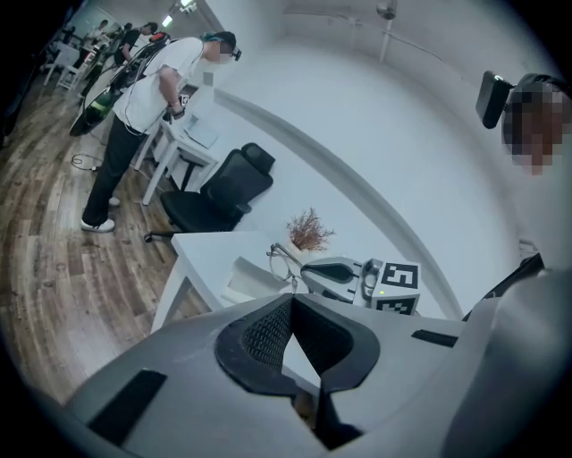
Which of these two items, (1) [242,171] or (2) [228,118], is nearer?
(1) [242,171]

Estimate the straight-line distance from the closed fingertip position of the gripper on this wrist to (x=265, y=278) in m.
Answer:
0.241

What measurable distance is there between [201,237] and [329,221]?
986 millimetres

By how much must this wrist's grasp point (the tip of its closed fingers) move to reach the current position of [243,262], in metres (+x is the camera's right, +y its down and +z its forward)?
(-0.117, 0.027, 0.196)

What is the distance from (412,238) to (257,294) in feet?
4.242

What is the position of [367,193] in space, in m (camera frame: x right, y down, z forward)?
(0.659, -0.295, 1.031)

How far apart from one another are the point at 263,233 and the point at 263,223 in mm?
566

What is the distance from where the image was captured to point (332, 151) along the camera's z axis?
0.961 meters

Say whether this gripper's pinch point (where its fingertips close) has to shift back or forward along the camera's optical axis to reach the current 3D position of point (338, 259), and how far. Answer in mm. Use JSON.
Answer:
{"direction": "forward", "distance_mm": 146}

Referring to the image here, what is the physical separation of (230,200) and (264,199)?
0.317m

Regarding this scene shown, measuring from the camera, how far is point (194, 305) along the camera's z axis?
776 millimetres

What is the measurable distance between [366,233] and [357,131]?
0.863m

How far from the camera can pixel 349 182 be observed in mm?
1077

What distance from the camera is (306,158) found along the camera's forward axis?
45.37 inches

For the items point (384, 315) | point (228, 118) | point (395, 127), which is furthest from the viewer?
point (228, 118)

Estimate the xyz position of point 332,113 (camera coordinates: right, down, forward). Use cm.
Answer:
(37.3, -101.7, 94.8)

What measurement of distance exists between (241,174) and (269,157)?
0.978 feet

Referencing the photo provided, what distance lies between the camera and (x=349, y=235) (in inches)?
42.73

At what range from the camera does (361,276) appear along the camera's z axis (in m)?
0.211

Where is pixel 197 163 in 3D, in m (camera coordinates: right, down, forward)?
(-0.699, -0.495, 0.849)

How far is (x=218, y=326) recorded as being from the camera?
60mm

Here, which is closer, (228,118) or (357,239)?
(357,239)

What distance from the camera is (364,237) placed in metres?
1.060

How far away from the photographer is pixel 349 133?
927 mm

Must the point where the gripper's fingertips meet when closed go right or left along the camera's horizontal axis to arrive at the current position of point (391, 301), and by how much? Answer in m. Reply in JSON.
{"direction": "right", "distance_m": 0.128}

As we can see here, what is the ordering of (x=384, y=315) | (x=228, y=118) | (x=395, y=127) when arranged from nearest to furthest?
1. (x=384, y=315)
2. (x=395, y=127)
3. (x=228, y=118)
